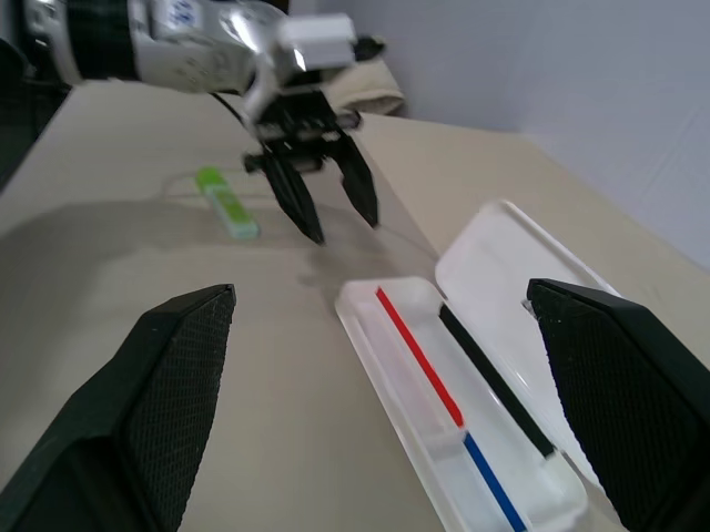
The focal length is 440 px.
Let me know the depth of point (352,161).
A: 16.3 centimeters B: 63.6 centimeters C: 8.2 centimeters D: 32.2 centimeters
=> D
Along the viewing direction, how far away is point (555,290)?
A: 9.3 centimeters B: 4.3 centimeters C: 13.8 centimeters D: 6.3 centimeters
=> A
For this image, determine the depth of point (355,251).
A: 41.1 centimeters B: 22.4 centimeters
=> A
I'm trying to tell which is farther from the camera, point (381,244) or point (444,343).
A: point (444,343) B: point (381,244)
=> B
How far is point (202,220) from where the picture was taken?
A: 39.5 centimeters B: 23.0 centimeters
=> A
